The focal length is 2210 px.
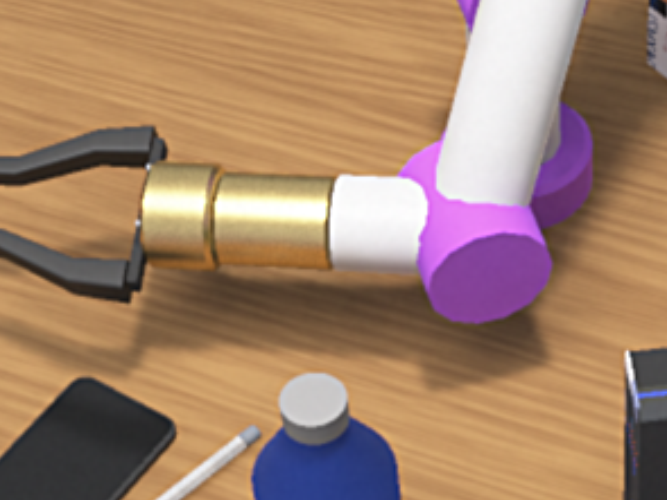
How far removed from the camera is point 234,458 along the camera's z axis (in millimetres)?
1175

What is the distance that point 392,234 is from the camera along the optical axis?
113.6 centimetres

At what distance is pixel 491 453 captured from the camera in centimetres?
116.2

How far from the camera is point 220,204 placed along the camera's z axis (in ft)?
3.782

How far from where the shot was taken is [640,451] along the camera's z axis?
969mm
